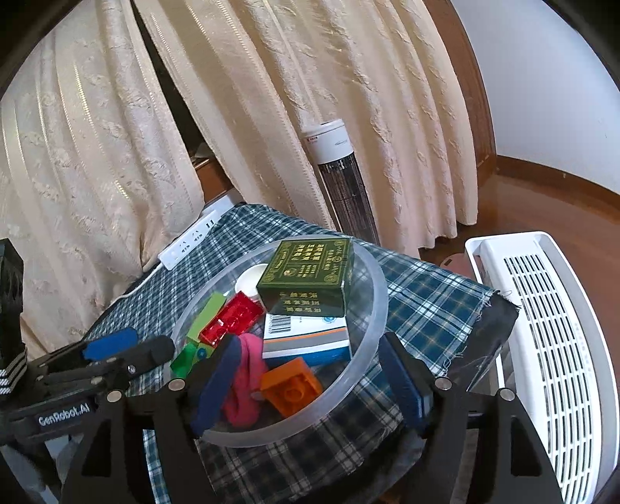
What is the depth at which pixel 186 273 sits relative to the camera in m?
0.430

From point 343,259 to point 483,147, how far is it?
2201 millimetres

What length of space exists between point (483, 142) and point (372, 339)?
2247 mm

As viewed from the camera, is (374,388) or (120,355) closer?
(120,355)

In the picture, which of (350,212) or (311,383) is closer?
(311,383)

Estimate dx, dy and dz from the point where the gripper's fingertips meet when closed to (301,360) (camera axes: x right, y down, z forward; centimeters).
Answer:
(-0.8, 2.1, 2.1)

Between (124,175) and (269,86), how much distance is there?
0.416 metres

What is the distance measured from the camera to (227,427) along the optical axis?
6.06 inches

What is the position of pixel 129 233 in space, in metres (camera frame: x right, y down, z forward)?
(-0.456, -0.100, 0.465)

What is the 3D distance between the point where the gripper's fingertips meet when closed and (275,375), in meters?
0.042

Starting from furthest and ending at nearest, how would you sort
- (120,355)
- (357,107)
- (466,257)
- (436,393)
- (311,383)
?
(357,107) > (466,257) > (311,383) > (120,355) > (436,393)

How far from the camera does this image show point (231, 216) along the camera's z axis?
1.808ft

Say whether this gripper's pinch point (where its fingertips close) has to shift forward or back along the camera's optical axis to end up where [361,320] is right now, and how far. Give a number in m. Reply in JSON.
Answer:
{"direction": "forward", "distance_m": 0.064}

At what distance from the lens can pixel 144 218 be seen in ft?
1.668

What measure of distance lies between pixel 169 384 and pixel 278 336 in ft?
0.353

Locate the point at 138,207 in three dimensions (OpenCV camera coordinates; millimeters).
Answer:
(-447, -168, 481)

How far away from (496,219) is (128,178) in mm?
1853

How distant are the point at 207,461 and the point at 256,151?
632mm

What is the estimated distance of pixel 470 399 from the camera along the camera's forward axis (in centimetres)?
6.2

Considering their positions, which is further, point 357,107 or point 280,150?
point 357,107

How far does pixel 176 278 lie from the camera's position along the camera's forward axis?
0.436 metres

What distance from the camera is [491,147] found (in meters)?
1.508

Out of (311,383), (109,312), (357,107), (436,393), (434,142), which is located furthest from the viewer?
(434,142)

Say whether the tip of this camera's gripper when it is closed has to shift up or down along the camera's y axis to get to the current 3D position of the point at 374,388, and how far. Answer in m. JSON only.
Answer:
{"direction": "down", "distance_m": 0.040}

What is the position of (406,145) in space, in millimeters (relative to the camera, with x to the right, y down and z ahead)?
(382, -515, 817)

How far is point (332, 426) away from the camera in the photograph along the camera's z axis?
0.133 meters

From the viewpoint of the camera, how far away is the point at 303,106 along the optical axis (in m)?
0.549
